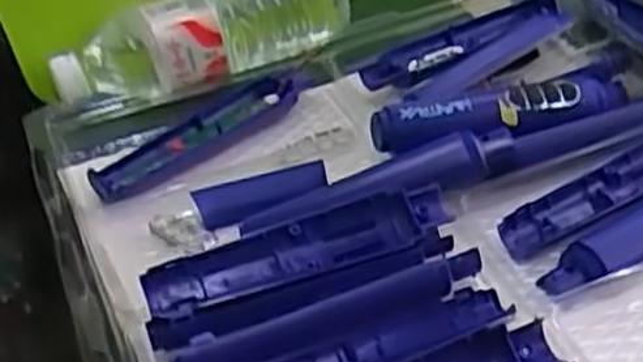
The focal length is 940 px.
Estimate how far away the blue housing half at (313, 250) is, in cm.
51.8
